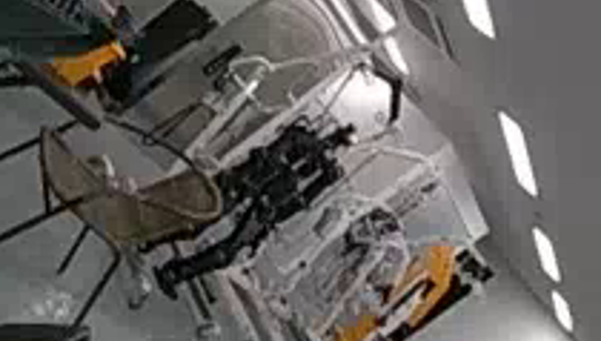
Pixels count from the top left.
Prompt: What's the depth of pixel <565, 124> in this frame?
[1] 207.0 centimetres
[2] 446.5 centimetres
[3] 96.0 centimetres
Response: 2

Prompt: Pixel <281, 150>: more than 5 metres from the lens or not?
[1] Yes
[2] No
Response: 2

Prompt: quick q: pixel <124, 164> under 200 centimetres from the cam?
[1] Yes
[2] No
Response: 2

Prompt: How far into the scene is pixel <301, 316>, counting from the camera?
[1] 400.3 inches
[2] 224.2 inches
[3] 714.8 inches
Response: 2

